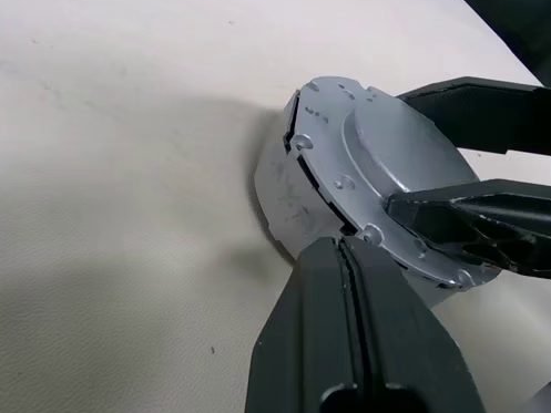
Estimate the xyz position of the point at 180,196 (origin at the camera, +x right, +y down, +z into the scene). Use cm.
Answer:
(-3.1, -0.3, 14.3)

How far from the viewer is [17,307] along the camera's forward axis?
10.0 centimetres

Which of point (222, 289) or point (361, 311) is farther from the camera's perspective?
point (222, 289)

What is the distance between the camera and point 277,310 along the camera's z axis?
72mm

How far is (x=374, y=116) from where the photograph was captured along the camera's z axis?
0.494ft

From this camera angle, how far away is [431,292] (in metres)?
0.12

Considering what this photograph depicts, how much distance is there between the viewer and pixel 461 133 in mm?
171

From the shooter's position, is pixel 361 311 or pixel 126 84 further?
pixel 126 84

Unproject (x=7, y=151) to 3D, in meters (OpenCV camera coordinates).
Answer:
(-0.074, -0.015, 0.123)

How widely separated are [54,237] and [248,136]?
0.287 ft

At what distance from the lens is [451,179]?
0.15 m

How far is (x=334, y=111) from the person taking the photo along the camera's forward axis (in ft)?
0.49

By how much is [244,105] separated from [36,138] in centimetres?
8.5

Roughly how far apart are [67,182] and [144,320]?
0.05m

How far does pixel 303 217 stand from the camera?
13.3cm

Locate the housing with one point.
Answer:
[292,185]

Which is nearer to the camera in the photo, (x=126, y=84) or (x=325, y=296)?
(x=325, y=296)

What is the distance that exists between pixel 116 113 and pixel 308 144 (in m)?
0.07
